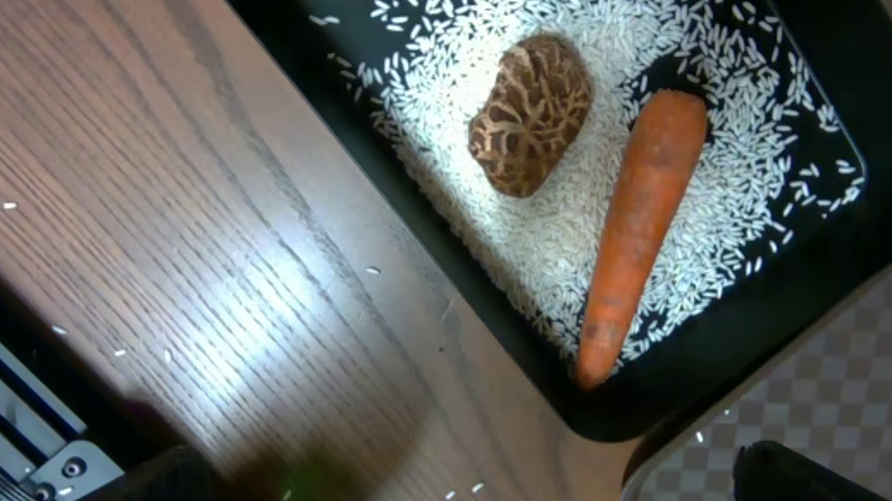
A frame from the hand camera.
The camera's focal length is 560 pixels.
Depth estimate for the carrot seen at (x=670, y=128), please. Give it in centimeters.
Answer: ~21.9 cm
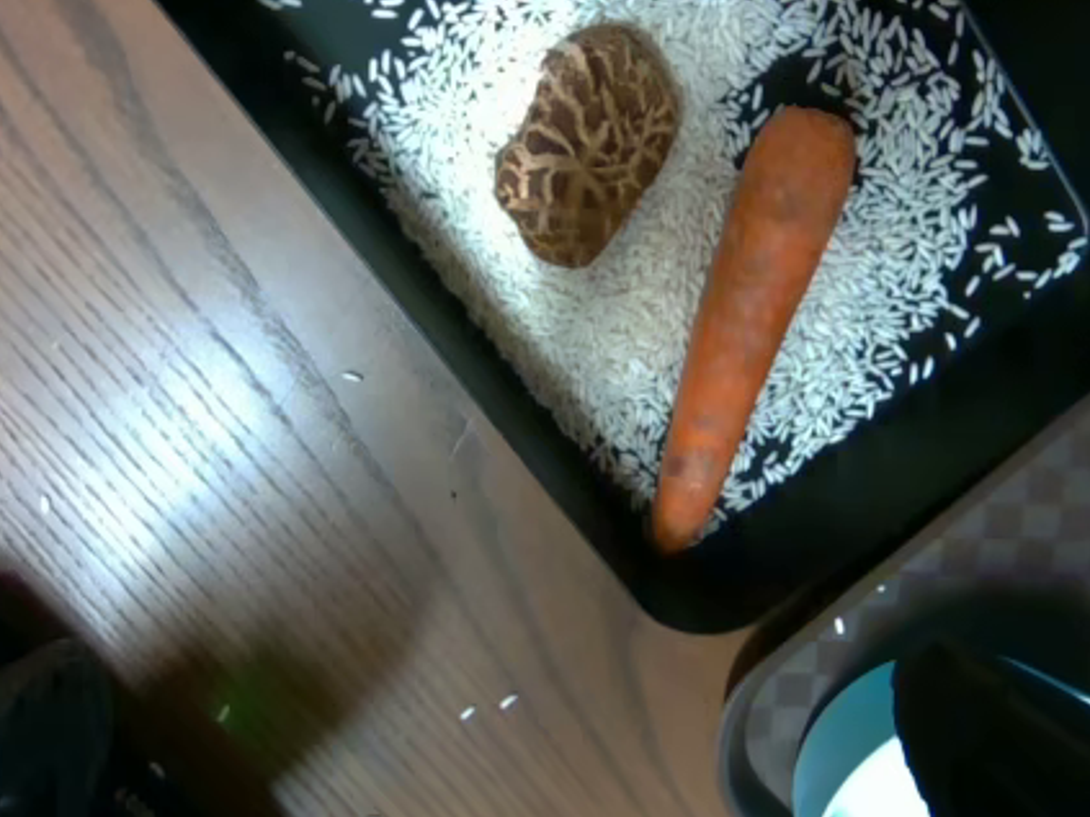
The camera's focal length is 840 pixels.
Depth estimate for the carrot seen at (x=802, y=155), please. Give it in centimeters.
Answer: ~21.5 cm
